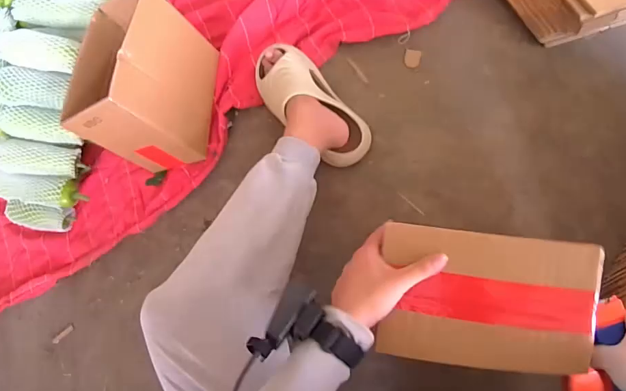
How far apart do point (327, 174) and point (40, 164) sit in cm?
58.3

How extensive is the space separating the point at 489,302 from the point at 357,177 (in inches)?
15.25

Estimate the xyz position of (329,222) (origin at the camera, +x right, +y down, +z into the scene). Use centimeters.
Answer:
(2.8, 4.7, 72.8)

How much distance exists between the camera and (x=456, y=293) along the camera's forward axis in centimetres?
42.7

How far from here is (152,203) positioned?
2.532 ft

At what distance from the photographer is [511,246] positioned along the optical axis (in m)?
0.415

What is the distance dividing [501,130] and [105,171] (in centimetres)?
81.6

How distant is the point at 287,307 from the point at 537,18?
0.751m

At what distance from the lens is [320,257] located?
69.6 centimetres

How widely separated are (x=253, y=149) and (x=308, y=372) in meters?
0.529

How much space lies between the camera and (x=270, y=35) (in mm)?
855

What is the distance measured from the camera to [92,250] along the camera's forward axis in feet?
2.501

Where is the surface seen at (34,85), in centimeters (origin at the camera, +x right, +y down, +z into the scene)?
(-56.5, -20.3, 68.1)

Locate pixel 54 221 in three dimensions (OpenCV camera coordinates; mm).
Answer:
(-543, 62, 754)

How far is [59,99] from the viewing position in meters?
0.702

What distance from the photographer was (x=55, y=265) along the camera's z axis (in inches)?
29.78

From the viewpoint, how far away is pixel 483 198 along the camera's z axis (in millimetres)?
702

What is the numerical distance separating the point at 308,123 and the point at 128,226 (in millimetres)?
410
